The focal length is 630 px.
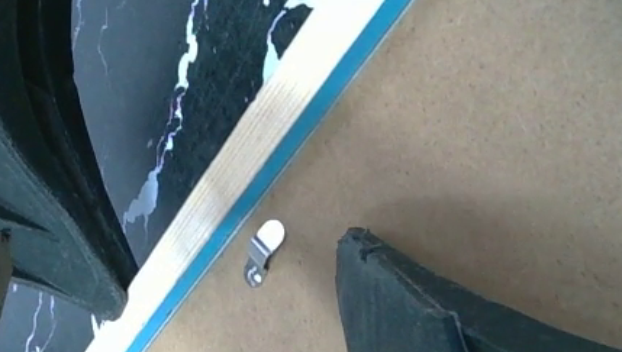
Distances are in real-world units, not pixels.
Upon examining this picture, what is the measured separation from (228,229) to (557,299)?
3.57 inches

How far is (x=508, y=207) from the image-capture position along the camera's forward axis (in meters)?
0.134

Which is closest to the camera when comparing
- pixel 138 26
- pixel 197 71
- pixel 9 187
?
pixel 9 187

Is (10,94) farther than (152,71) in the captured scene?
No

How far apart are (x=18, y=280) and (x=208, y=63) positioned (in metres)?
0.097

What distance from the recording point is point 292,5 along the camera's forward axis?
0.587ft

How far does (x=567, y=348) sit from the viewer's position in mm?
83

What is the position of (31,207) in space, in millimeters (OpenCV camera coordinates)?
(-89, 10, 188)

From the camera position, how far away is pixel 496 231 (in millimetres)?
136

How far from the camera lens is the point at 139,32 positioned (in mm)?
226

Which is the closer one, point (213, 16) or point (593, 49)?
point (593, 49)

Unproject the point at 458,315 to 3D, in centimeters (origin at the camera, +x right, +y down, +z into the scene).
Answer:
(2.0, 2.0, 9.4)

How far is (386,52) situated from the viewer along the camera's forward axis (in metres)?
0.151

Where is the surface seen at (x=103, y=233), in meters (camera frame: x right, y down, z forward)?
(-0.068, 0.019, 0.200)

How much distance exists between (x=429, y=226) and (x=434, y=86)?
1.22 inches

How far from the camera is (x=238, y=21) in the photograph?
193 millimetres

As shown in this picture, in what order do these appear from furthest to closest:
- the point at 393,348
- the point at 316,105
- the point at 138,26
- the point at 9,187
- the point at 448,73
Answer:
the point at 138,26 > the point at 9,187 > the point at 316,105 > the point at 448,73 > the point at 393,348

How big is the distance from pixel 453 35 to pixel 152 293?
12.5 cm

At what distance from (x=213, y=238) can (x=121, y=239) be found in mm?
41

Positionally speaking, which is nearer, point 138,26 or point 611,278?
point 611,278

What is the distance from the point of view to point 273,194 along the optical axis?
176 mm

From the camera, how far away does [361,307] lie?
0.427 feet

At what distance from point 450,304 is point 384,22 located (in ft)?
0.250
